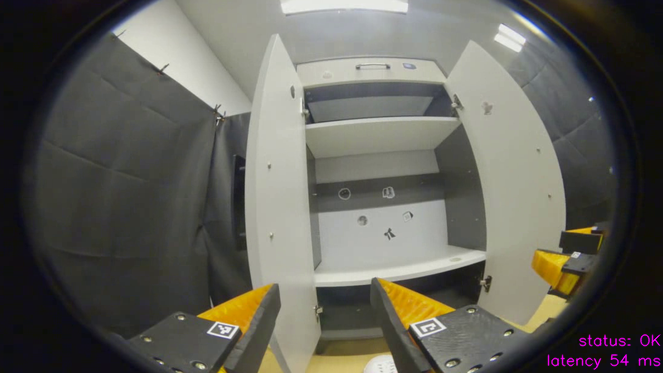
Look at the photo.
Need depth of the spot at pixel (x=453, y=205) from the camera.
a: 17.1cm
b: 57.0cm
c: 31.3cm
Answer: b: 57.0cm
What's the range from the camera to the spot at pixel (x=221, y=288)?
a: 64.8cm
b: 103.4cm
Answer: a: 64.8cm
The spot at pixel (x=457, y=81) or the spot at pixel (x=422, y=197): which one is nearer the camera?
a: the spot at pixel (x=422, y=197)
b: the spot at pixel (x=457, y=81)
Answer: b: the spot at pixel (x=457, y=81)
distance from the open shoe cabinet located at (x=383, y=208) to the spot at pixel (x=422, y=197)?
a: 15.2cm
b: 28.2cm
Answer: a: 15.2cm
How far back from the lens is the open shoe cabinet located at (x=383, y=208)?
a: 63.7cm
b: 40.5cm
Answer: a: 63.7cm
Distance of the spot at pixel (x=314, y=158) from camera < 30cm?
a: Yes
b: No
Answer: b: No
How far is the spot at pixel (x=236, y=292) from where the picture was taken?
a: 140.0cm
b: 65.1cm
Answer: b: 65.1cm
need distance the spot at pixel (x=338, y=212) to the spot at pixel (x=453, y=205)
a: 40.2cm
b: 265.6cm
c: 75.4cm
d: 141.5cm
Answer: a: 40.2cm
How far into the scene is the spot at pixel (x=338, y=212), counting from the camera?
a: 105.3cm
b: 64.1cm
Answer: b: 64.1cm
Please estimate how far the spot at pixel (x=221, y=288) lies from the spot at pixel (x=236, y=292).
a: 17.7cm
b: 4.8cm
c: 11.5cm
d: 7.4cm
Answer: d: 7.4cm
